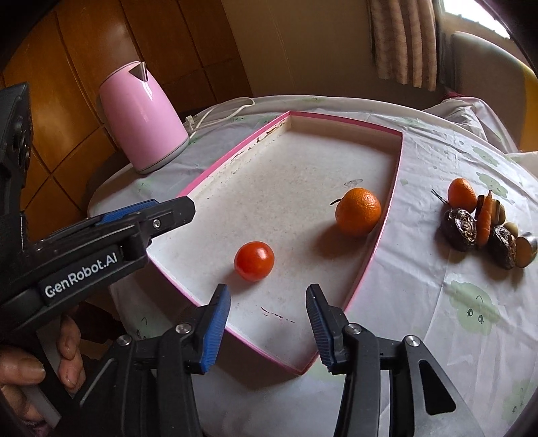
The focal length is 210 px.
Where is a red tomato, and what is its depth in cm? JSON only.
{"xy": [253, 261], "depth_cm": 13.8}
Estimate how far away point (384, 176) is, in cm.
20.2
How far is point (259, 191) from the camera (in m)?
0.225
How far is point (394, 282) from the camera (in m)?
0.134
